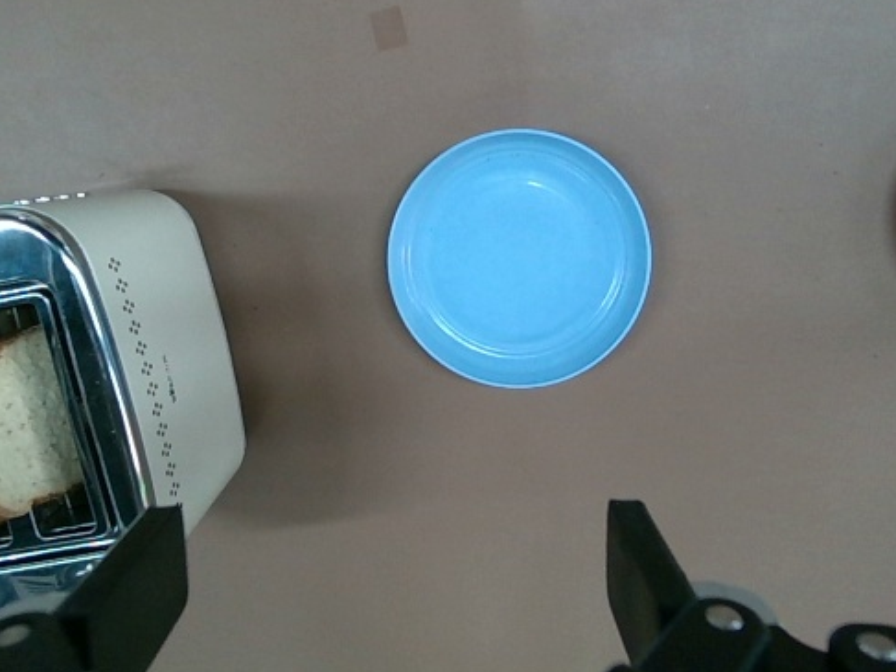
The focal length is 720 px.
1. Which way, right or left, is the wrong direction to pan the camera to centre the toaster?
right
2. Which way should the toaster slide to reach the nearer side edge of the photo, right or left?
left
